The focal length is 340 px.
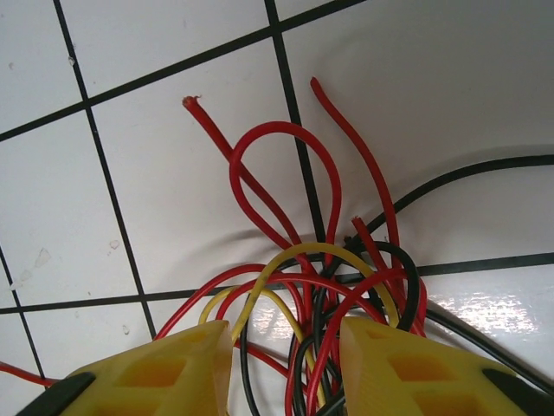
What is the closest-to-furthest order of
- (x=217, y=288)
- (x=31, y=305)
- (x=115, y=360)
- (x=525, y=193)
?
1. (x=115, y=360)
2. (x=525, y=193)
3. (x=217, y=288)
4. (x=31, y=305)

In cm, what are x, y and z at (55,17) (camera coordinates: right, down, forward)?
(-10.4, -9.1, 16.0)

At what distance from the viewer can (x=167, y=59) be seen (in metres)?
0.14

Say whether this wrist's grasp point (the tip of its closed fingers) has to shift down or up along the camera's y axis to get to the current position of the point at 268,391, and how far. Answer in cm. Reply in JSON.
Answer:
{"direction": "down", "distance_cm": 5.1}

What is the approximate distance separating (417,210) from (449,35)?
0.06 metres

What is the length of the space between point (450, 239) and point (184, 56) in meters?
0.13

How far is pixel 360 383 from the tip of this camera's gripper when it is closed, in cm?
2.6

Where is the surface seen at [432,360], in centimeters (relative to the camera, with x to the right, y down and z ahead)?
(3.2, 3.0, 6.9)

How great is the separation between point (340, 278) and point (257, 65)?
9.1 cm

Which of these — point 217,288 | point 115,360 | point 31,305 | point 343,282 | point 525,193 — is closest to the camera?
point 115,360

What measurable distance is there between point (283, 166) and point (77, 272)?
0.14 meters

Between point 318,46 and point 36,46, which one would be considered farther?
point 36,46

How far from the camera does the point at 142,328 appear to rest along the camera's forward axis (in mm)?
180

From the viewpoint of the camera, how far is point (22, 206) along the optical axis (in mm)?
193

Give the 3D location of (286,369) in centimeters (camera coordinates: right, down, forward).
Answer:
(0.5, 7.1, 15.3)

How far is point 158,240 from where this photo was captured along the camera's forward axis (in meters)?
0.17

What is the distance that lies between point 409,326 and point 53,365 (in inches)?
8.64

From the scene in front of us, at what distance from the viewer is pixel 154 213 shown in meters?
0.16

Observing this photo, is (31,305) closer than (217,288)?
No

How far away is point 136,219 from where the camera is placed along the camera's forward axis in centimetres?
16.7

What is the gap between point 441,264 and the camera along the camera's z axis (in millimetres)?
125

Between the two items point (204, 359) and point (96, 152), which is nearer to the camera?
point (204, 359)

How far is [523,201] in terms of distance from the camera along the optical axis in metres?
0.11

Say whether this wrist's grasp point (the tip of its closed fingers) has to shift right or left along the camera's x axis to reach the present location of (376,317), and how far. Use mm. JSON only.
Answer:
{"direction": "right", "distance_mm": 34}

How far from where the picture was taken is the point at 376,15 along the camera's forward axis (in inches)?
4.56

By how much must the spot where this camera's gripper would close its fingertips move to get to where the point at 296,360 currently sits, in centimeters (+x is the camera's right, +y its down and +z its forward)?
(0.6, 2.6, 4.6)
